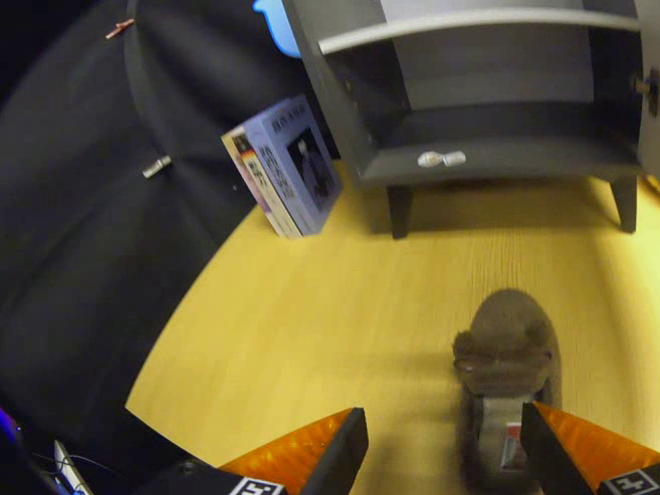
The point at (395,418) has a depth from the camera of 27 cm.
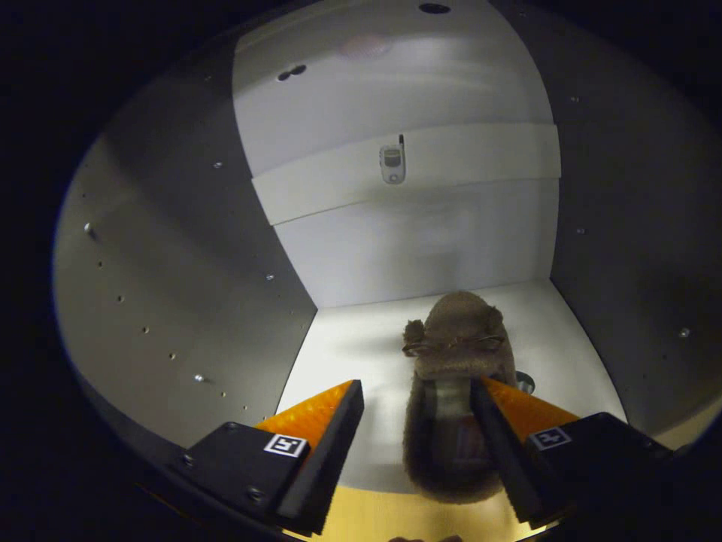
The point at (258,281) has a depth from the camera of 26 cm.
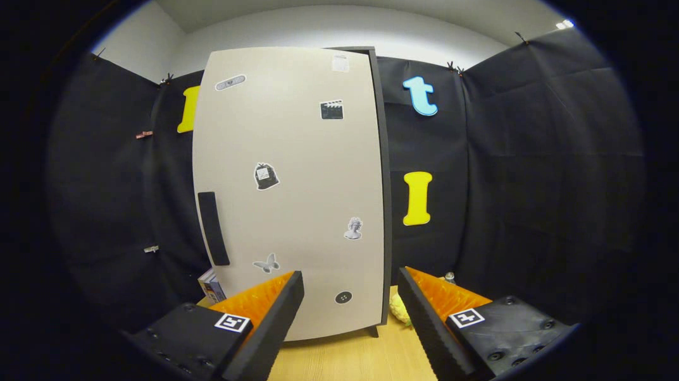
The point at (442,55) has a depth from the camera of 97 cm.
